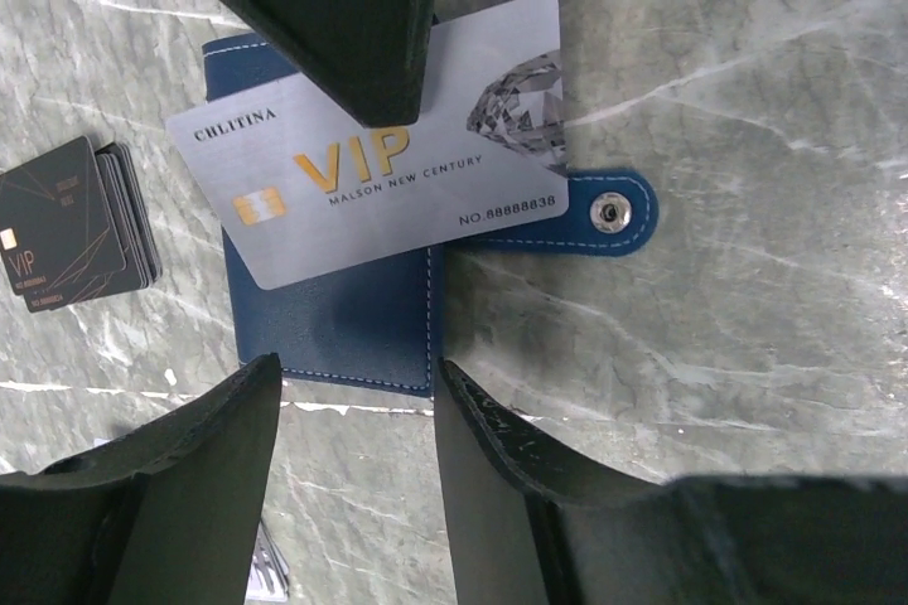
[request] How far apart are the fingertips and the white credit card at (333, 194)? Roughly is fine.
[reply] Roughly 5cm.
